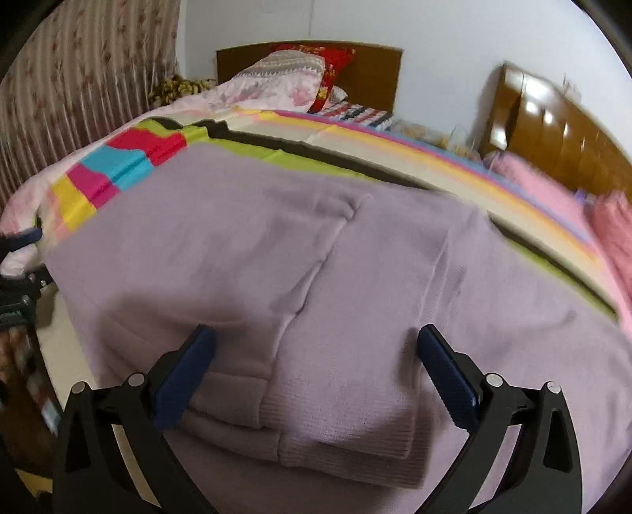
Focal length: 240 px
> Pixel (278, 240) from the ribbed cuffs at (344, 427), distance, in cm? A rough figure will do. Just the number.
11
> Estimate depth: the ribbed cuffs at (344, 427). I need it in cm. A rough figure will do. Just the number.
8
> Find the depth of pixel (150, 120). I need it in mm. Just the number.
375
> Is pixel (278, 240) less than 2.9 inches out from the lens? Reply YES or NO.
NO
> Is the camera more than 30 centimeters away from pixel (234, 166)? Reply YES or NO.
NO
